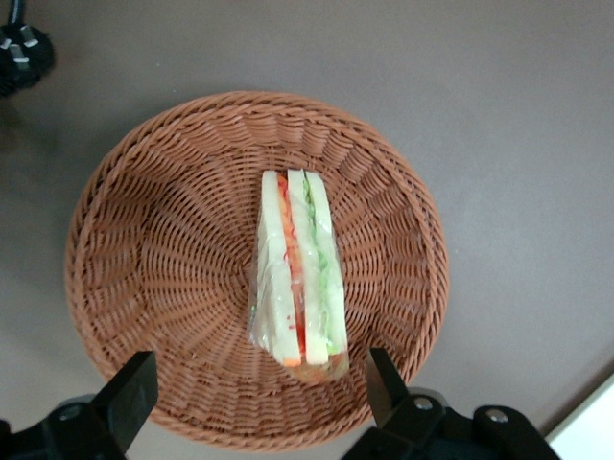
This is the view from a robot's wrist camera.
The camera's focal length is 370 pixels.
**Report the depth value at the spot at 129,315. I need it in centimetres. Answer in JSON.**
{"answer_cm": 31.4}

**Find the depth of the spot at 284,244. I need it in centimetres. Answer in JSON.**
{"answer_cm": 25.2}

**i need the depth for the spot at 220,427
I need it in centimetres. Answer in JSON.**
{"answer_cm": 31.8}

